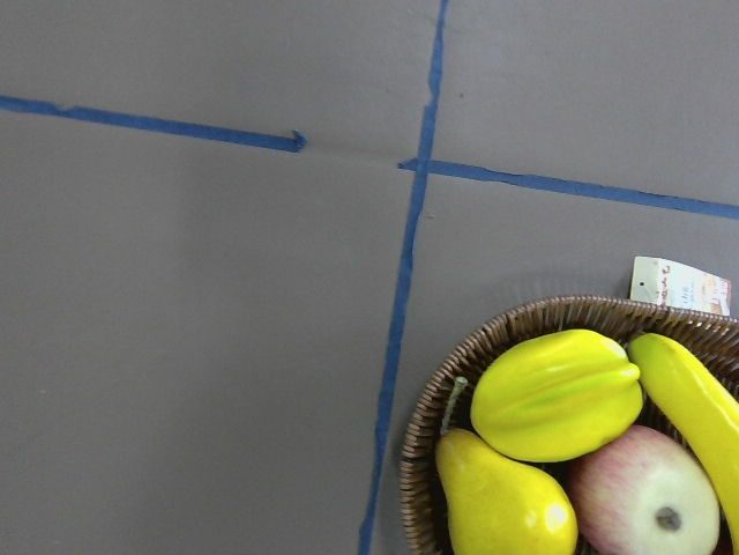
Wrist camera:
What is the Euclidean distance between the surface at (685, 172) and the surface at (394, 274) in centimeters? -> 23.0
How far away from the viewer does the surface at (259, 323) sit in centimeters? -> 37.6
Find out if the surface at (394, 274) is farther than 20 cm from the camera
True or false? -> True
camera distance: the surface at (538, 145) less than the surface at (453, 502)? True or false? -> False
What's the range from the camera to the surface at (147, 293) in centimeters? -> 37.6
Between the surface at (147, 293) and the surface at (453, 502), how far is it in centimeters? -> 24.6
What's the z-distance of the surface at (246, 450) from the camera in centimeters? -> 36.6
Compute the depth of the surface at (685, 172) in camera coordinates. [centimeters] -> 39.6
